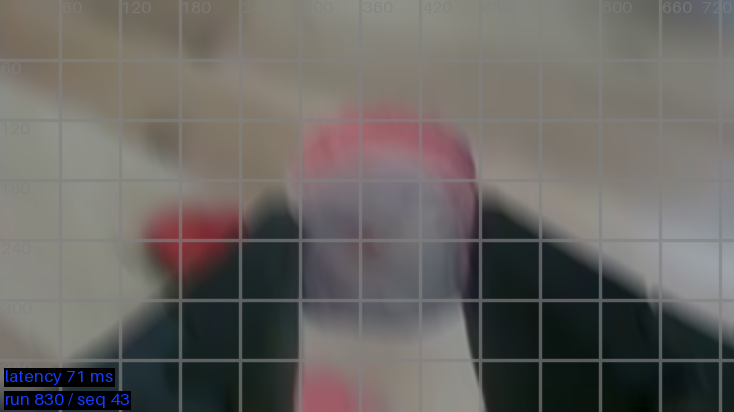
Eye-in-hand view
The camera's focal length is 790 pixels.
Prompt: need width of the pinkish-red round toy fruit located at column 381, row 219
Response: 2.2 centimeters.

